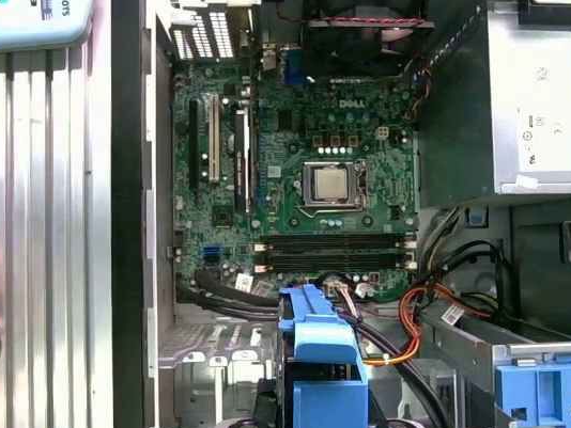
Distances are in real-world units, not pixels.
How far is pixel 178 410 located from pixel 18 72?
0.388 meters

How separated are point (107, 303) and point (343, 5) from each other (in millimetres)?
352

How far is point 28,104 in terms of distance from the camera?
0.444 meters

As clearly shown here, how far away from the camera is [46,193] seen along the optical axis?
43.7 centimetres

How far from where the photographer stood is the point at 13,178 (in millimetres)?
437

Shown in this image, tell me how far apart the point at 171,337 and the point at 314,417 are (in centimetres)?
27.0

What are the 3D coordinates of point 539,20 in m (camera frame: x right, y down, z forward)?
(0.180, -0.138, 0.298)

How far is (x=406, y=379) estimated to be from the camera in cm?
34.0

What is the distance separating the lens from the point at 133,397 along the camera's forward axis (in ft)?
0.852

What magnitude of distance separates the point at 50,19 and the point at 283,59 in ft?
0.747

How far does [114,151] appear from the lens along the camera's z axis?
0.269 metres

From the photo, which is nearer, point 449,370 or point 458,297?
point 449,370

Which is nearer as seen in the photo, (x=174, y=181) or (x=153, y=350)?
(x=153, y=350)

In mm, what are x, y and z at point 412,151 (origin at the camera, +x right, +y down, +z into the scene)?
(131, -65, 437)

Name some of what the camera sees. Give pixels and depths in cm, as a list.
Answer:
- blue latch (555, 393): 27.6 cm
- motherboard (313, 177): 42.5 cm

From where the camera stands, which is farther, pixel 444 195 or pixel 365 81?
pixel 365 81

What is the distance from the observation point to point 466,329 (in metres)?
0.410

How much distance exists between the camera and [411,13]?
30.6 cm
